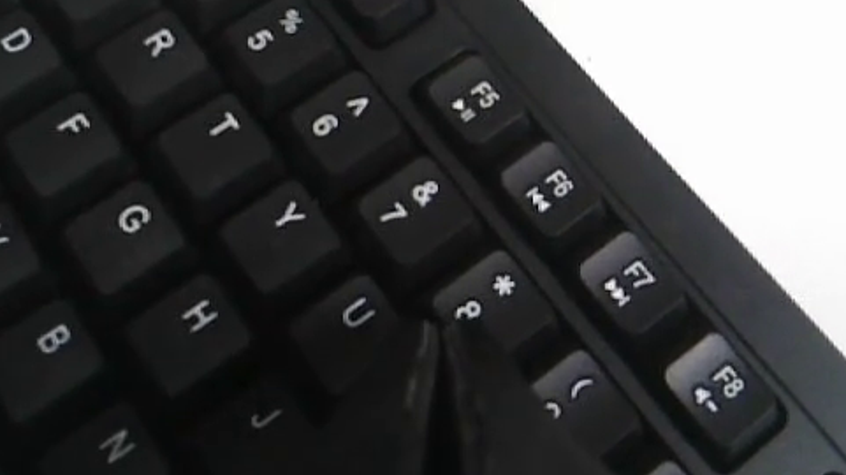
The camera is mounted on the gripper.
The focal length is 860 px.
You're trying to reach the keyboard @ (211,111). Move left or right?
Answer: Confirmed: left.
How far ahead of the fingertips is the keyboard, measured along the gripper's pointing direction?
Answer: 0.033 m more.
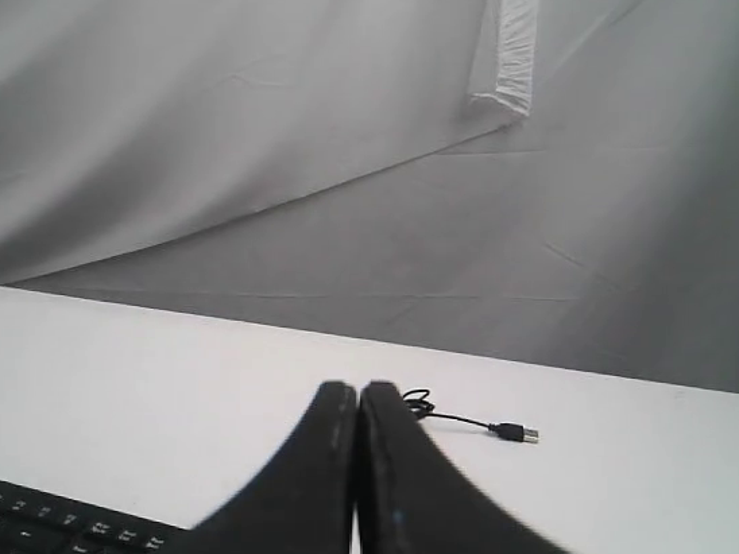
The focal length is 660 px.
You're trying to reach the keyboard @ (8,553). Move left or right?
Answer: Confirmed: left.
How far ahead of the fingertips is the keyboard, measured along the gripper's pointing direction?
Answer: 0.202 m more.
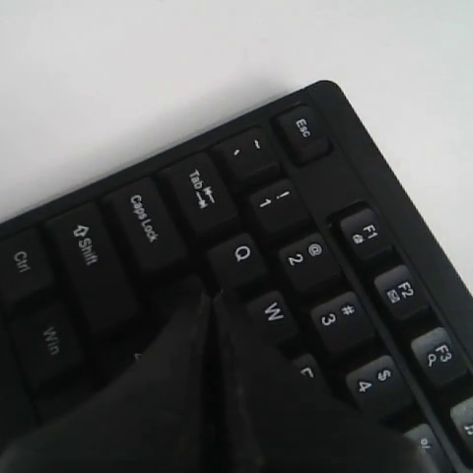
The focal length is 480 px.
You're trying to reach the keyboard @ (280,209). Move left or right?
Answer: Confirmed: right.
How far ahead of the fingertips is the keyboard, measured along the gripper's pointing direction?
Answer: 0.036 m more.
